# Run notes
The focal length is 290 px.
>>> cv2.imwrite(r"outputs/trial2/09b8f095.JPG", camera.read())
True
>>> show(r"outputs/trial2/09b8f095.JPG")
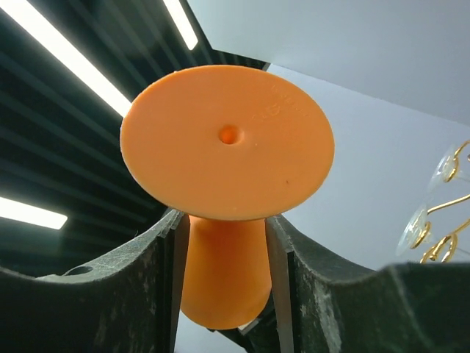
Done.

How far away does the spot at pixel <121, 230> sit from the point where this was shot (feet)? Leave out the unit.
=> 9.9
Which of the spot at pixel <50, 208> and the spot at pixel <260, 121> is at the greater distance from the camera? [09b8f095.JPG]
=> spot at pixel <50, 208>
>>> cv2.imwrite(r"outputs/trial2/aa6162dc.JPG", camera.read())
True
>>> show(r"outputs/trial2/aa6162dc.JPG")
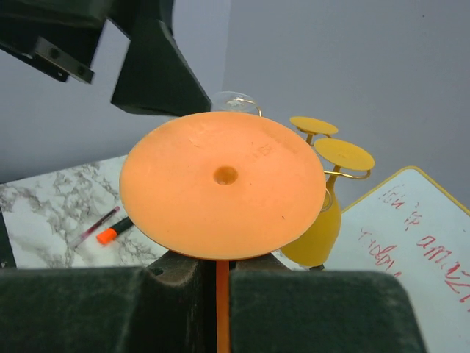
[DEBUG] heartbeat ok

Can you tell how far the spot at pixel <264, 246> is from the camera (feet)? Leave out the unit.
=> 0.3
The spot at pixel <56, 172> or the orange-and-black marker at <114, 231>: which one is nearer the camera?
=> orange-and-black marker at <114, 231>
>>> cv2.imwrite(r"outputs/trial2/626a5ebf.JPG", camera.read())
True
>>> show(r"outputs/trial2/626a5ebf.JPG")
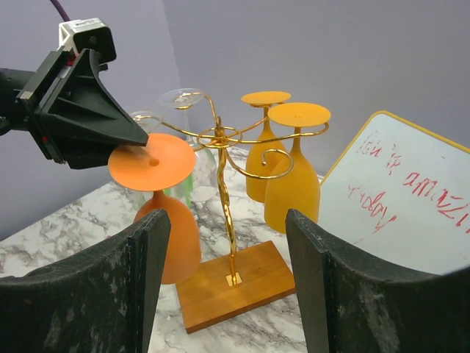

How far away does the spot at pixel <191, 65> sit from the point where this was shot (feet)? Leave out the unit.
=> 3.1
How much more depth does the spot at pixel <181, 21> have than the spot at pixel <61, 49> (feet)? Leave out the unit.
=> 2.0
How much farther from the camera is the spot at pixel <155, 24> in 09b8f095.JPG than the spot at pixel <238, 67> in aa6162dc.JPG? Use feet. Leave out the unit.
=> 3.8
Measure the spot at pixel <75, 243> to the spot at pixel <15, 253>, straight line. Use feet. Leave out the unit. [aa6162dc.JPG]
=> 0.3
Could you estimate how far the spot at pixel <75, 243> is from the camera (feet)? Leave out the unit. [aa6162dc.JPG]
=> 1.9
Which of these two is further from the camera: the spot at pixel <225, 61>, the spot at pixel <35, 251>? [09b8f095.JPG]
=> spot at pixel <225, 61>
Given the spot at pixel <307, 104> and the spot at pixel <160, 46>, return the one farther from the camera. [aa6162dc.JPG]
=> spot at pixel <307, 104>
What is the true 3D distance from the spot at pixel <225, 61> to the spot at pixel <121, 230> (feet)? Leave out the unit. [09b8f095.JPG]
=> 6.9
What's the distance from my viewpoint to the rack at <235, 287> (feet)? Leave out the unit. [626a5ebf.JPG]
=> 1.7
